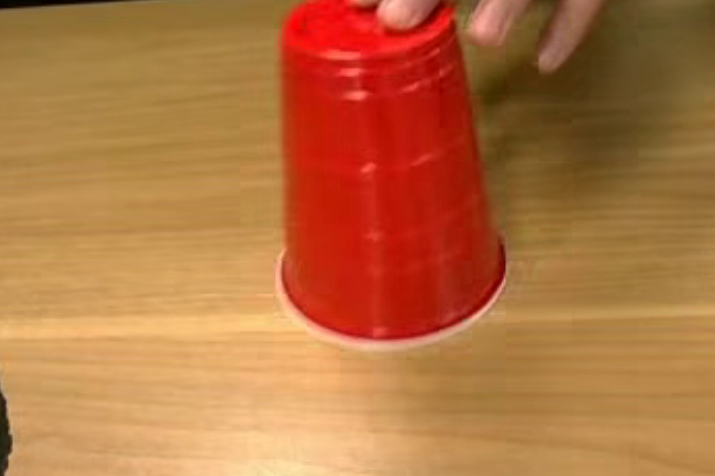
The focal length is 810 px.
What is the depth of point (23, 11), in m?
0.635
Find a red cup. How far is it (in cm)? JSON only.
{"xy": [394, 261], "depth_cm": 28.6}
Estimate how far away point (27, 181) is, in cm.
42.4
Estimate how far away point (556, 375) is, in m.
0.285
